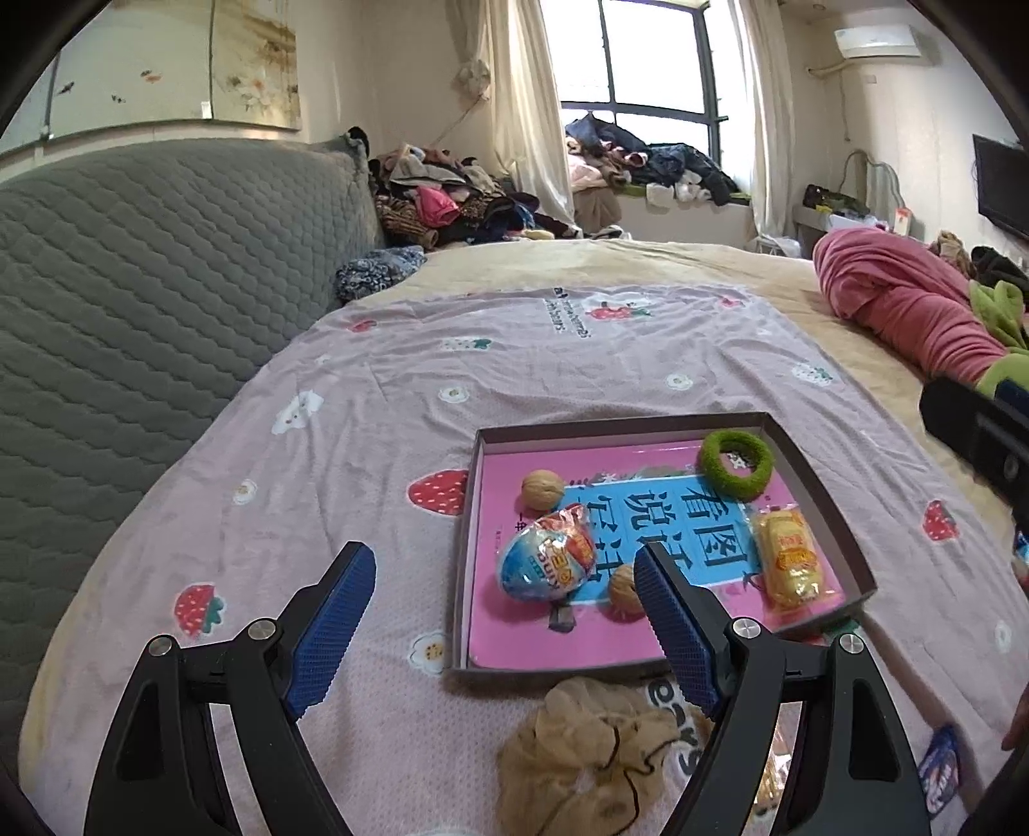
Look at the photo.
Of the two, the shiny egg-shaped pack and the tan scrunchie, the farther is the shiny egg-shaped pack.
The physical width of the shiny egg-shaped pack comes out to 63mm.
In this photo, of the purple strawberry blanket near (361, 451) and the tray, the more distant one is the purple strawberry blanket.
